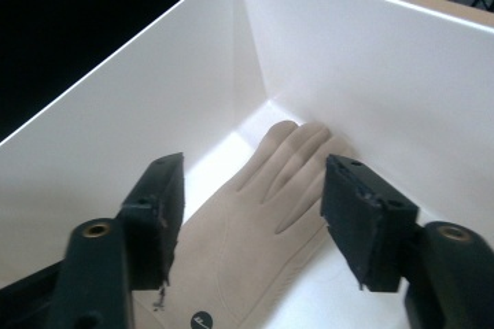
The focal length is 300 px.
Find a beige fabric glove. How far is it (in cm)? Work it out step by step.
Position in the image: (251, 236)
Opposite edges: (202, 205), (295, 275)
Apparent size = √((295 - 202)² + (275 - 205)²) = 116 px
Actual size ≈ 8.3 cm
Distance = focal length · actual size / apparent size = 300 · 8.3 / 116 = 21.5 cm
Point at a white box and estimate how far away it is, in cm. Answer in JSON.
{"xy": [391, 69], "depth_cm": 15.4}
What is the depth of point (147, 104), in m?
0.219
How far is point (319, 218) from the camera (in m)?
0.197
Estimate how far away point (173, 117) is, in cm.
24.2
